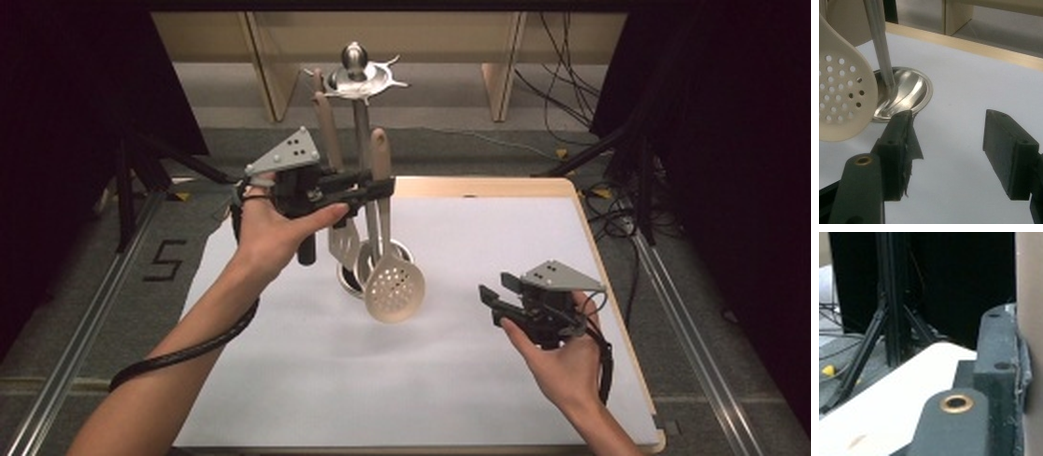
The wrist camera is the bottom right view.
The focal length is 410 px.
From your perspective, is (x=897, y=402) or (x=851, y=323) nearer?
(x=897, y=402)

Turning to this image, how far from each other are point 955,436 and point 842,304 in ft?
5.234

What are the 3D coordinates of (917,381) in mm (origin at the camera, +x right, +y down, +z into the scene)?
(-16, 55, 631)

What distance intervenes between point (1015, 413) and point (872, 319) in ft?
5.274

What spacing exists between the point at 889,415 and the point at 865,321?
1.133m

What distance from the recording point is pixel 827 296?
2171 millimetres

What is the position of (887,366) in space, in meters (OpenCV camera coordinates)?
(-0.162, 0.087, 1.713)

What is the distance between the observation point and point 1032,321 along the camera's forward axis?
86mm

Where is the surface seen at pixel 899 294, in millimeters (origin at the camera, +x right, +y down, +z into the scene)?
(-109, -180, 1530)

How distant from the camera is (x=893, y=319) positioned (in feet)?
5.172

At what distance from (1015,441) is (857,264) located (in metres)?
1.491

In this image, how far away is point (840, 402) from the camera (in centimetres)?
154.6

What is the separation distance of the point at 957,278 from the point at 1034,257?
1.379 m

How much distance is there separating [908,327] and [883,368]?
21.2cm

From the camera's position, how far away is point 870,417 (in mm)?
573

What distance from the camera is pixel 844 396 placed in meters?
1.550

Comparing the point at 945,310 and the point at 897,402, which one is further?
the point at 945,310

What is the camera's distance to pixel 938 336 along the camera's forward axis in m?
1.603

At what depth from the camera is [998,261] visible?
1.305m

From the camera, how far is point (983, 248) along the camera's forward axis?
4.332ft
